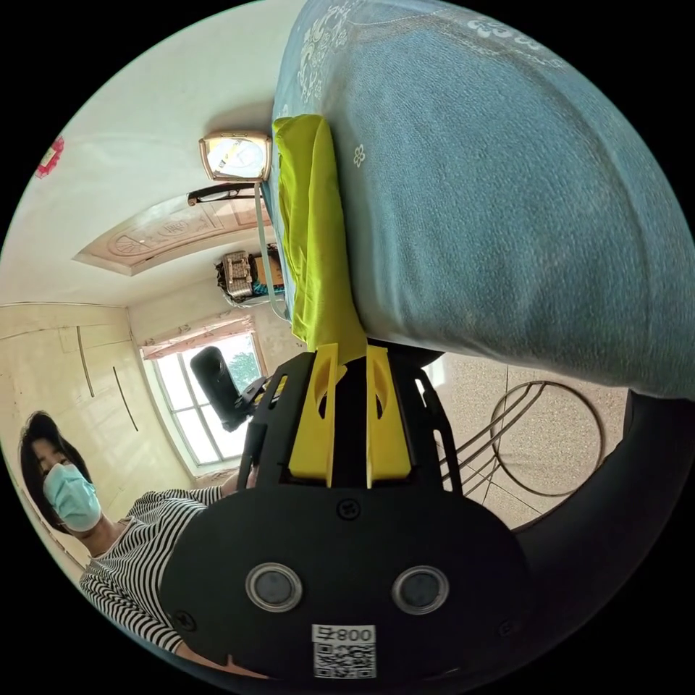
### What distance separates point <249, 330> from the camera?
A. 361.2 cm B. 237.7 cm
A

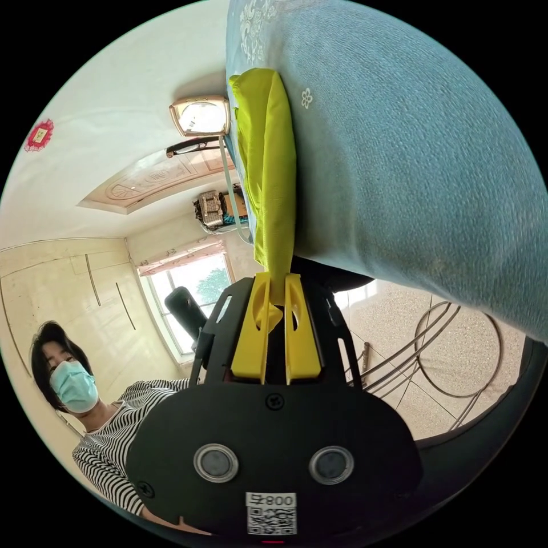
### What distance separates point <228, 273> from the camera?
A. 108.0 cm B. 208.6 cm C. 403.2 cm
C

